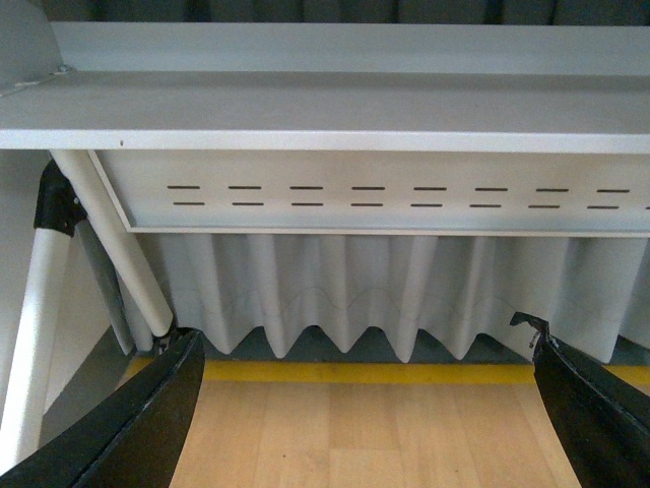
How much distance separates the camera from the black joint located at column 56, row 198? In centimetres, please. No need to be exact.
54 cm
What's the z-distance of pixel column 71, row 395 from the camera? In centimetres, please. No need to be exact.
64 cm
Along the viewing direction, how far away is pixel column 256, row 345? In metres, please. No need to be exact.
0.87 m
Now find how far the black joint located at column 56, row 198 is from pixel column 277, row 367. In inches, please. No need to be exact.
19 in
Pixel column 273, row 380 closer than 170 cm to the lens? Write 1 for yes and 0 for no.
1
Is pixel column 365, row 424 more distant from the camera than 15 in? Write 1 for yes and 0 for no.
1
